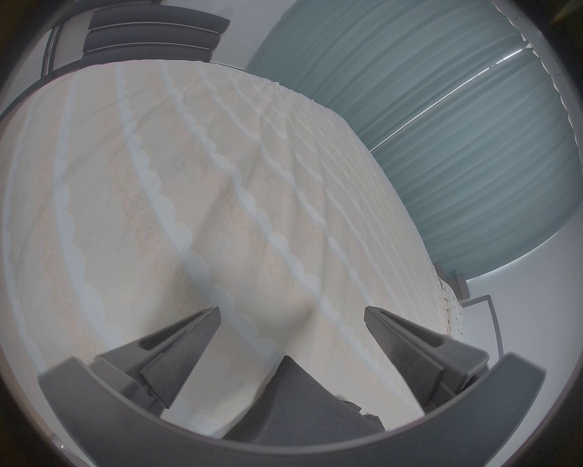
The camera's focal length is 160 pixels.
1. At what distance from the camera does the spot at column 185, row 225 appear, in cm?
10.6cm.
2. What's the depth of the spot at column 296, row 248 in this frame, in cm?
16.6cm.
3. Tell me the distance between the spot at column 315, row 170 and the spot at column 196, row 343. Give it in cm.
28.1cm.
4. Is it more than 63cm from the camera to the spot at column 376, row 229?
No.
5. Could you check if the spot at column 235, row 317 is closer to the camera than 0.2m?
Yes.
